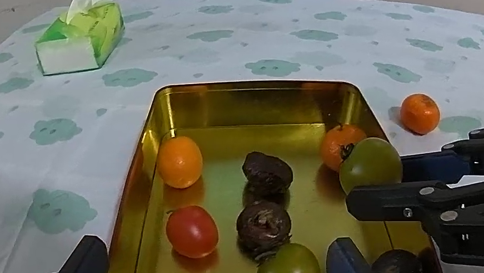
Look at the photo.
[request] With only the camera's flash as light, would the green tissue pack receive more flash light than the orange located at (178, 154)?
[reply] no
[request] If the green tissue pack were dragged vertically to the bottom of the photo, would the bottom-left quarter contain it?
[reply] yes
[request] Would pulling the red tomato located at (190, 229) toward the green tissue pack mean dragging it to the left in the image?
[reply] yes
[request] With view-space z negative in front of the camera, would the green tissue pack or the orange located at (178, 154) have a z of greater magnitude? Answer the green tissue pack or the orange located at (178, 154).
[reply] the green tissue pack
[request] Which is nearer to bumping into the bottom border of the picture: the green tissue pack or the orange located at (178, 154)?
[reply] the orange
